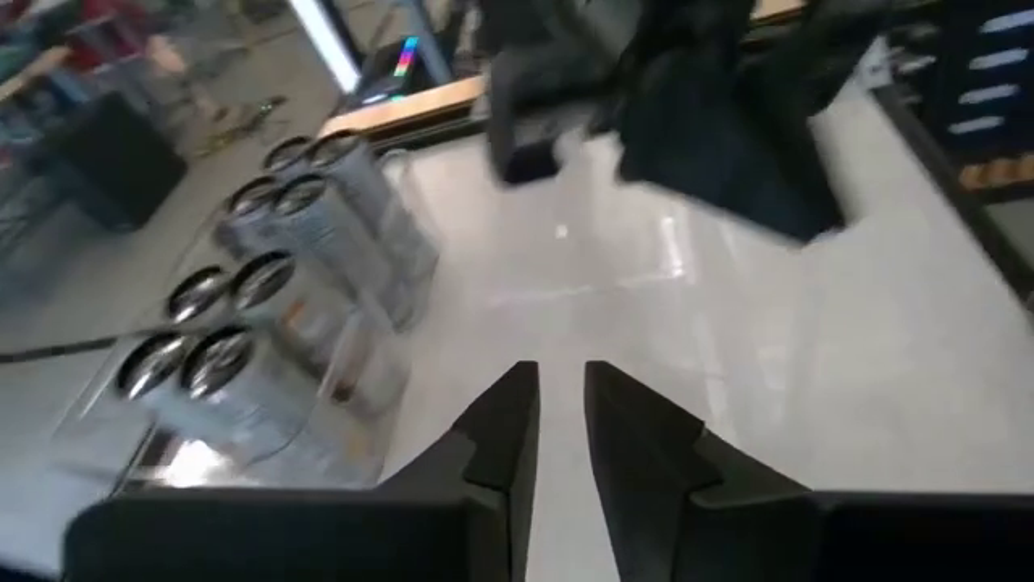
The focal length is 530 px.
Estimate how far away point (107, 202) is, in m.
3.090
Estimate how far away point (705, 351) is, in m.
0.398
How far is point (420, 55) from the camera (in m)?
1.916
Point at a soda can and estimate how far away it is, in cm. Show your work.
Location: (285, 162)
Edge pixels: (266, 172), (310, 148)
Size in pixels = √((310 - 266)² + (172 - 148)²) = 50 px
True size ≈ 4.7 cm
Depth = focal length · true size / size in pixels = 530 · 4.7 / 50 = 49.8 cm
